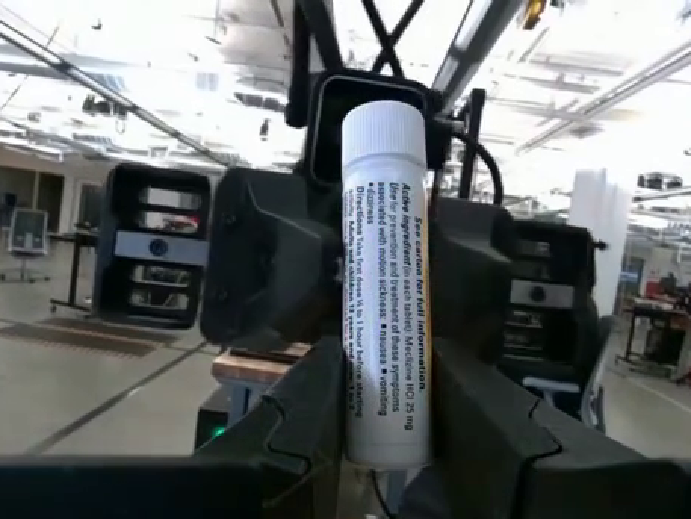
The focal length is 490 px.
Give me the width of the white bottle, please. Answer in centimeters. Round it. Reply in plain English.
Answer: Best guess: 2 centimeters.
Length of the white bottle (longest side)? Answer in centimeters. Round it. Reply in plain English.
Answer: I'd guess 8 centimeters.
